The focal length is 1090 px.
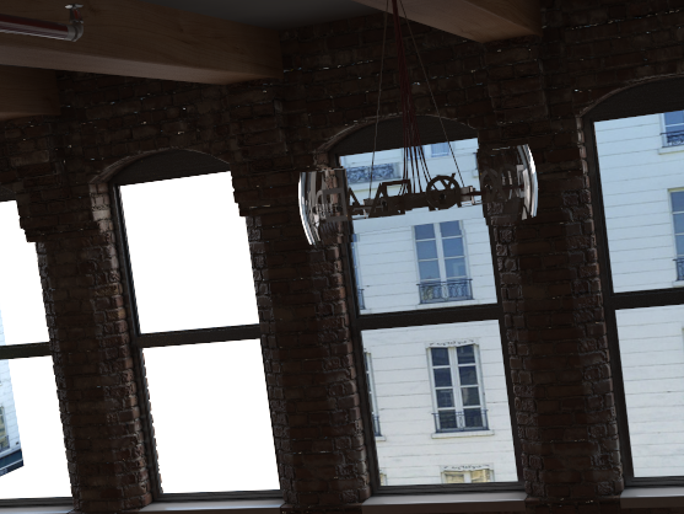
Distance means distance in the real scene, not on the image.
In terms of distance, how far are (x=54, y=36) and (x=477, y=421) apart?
367 cm

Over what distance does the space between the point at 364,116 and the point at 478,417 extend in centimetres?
180

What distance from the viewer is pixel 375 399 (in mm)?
6307

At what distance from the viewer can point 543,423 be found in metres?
5.78

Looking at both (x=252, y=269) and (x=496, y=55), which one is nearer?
(x=496, y=55)

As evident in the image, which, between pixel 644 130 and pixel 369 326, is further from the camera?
pixel 369 326

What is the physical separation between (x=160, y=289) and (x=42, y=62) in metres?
2.58

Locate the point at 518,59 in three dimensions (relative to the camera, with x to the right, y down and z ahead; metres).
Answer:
(0.89, -0.99, 5.40)

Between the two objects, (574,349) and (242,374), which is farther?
(242,374)

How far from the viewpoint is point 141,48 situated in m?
4.73

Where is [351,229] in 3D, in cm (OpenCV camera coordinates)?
(3, -9, 338)

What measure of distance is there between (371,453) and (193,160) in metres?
2.02

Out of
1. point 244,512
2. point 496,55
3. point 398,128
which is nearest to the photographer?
point 496,55

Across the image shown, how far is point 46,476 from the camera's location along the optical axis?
721 cm

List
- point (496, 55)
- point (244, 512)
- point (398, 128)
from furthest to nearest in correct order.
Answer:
point (244, 512) → point (398, 128) → point (496, 55)

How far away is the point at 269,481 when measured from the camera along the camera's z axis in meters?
6.62

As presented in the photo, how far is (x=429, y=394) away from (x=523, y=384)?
60cm

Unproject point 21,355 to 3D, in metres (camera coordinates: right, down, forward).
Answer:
(-2.05, 0.63, 7.17)

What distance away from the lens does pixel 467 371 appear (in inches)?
239

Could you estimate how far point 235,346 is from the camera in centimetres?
660

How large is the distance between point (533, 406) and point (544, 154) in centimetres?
135

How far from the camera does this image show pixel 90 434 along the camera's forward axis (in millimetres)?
6838

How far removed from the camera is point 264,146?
19.9 ft
